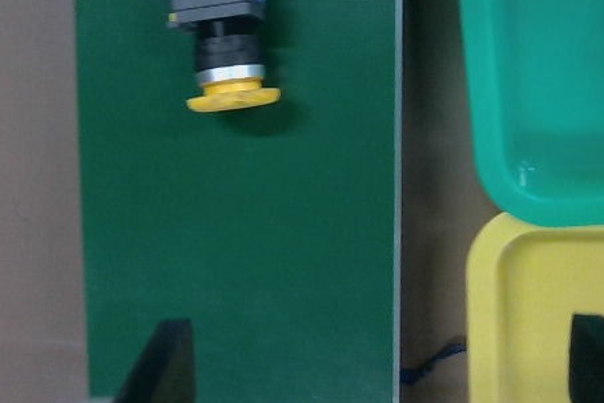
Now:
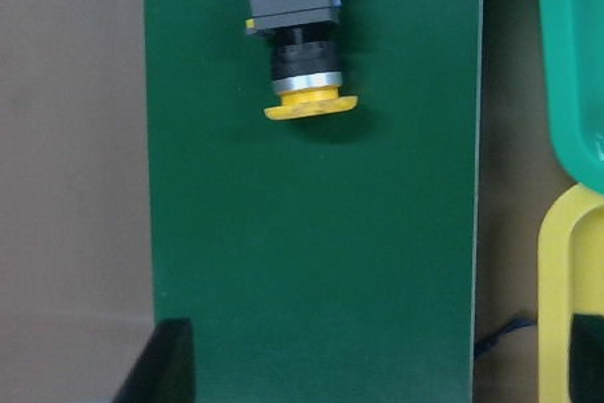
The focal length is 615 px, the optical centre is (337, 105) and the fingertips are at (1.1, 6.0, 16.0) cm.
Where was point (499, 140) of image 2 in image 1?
[430, 166]
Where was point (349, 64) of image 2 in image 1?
[273, 59]
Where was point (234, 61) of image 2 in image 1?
[160, 55]
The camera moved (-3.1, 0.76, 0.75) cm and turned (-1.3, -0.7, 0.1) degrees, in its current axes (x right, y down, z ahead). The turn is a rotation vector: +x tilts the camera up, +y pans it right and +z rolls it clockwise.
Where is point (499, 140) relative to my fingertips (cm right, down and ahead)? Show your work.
In image 1: (430, 166)
Lens distortion: small
Corrected for the turn = (430, 166) rotated by (1.3, 0.7, -0.1) degrees = (438, 152)
Disparity in x = 438 − 499 = -61 px
Pixels from centre = 438 − 337 = 101 px
Depth = (focal length × move right − pixels from centre × move ahead) / disparity = (615 × (-3.1) − 101 × 0.75) / (-61) = (-1906.5 − 75.75) / (-61) = -1982.25 / (-61) = 32.5 cm
Right of the camera = (x − centre x) × depth / focal length = (499 − 337) × 32.5 / 615 = 8.6 cm
Down from the camera = (y − centre y) × depth / focal length = (140 − 105) × 32.5 / 615 = 1.8 cm
Offset = (right, down, depth) − fingertips = (8.6, 1.8, 32.5) − (1.1, 6.0, 16.0) = (7.5, -4.2, 16.5) cm
Between the fingers? no
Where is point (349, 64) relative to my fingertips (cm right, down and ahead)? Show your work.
In image 1: (273, 59)
Lens distortion: small
Corrected for the turn = (273, 59) rotated by (1.3, 0.7, -0.1) degrees = (280, 45)
Disparity in x = 280 − 349 = -69 px
Pixels from centre = 280 − 337 = -57 px
Depth = (focal length × move right − pixels from centre × move ahead) / disparity = (615 × (-3.1) − (-57) × 0.75) / (-69) = (-1906.5 − (-42.75)) / (-69) = -1863.75 / (-69) = 27.0 cm
Right of the camera = (x − centre x) × depth / focal length = (349 − 337) × 27.0 / 615 = 0.5 cm
Down from the camera = (y − centre y) × depth / focal length = (64 − 105) × 27.0 / 615 = -1.8 cm
Offset = (right, down, depth) − fingertips = (0.5, -1.8, 27.0) − (1.1, 6.0, 16.0) = (-0.6, -7.8, 11.0) cm
Between the fingers? no
